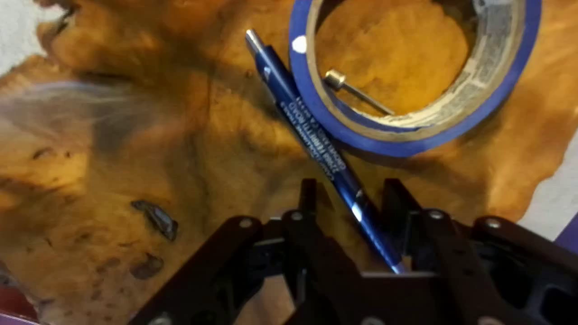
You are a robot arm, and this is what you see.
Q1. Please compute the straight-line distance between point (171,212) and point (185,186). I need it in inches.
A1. 0.5 in

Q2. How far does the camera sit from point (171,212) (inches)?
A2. 6.2 in

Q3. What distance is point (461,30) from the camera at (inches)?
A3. 5.8 in

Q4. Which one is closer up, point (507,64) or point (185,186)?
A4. Point (507,64)

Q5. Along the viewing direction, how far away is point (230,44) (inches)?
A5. 5.8 in

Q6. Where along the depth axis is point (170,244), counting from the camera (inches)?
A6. 6.1 in

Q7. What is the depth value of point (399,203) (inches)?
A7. 6.0 in

